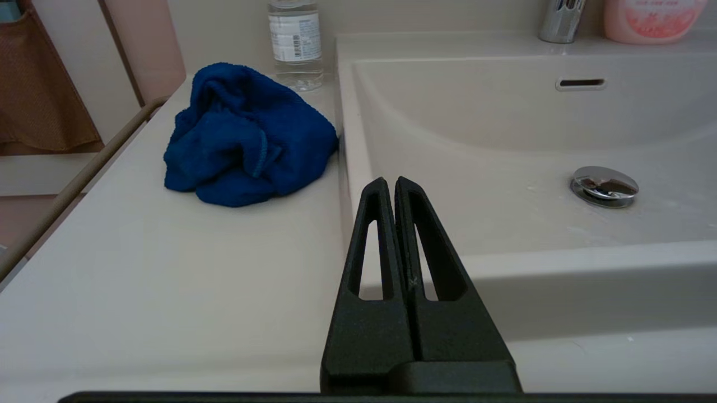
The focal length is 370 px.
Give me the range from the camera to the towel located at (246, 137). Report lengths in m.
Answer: 0.262 meters
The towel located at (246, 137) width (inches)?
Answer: 5.4 inches
